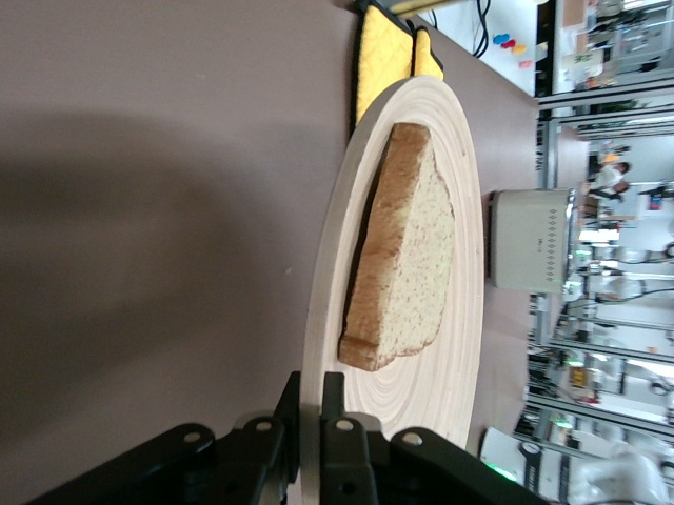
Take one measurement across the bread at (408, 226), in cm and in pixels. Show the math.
True size ~ 10.6 cm
Endpoints: (385, 365), (426, 128)
Size in the image = sqrt((426 - 385)**2 + (365 - 128)**2) = 241 px
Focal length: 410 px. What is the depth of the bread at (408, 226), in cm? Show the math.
Distance = focal length * true size / size in the image = 410 * 10.6 / 241 = 18.0 cm
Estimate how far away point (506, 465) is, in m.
1.041
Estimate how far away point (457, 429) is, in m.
0.336
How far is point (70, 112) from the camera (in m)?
0.229
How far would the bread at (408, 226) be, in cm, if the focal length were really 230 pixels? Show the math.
Distance = focal length * true size / size in the image = 230 * 10.6 / 241 = 10.1 cm
